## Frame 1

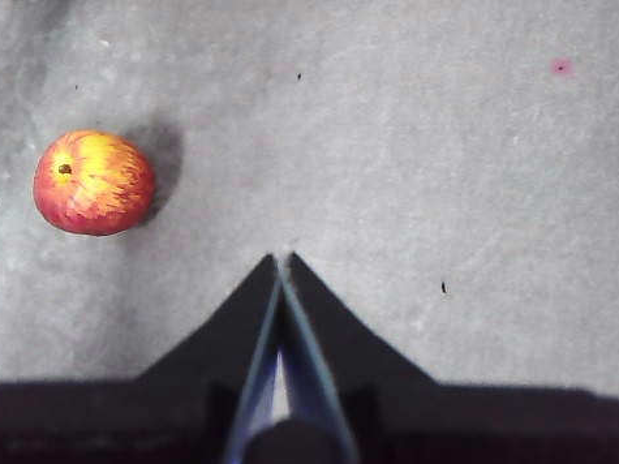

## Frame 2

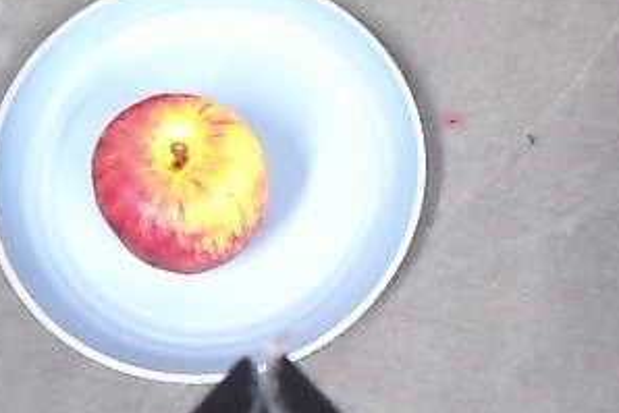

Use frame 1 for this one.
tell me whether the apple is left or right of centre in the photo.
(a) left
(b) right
a

